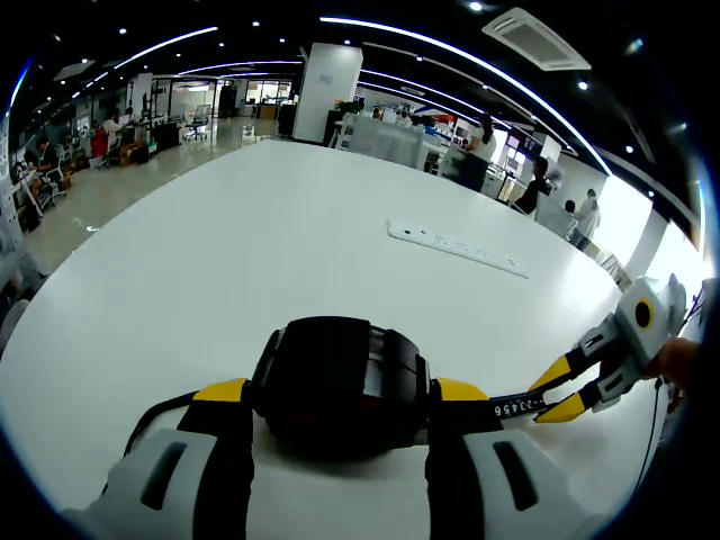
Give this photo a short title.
Gripper at an office table
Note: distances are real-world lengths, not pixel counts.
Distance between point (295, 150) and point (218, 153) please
Approximately 319.7 centimeters.
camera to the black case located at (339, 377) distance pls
The camera is 7.5 centimeters from the black case located at (339, 377).
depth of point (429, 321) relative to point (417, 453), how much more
Point (429, 321) is 10.2 centimeters farther back.
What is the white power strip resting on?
The power strip is lying on the large white table.
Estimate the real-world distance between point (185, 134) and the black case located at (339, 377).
Estimated: 577.7 centimeters.
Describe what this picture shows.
A wide-angle view from a gripper shows its jaws around a black object on a white table, with another gripper at the right and people in an open office behind.
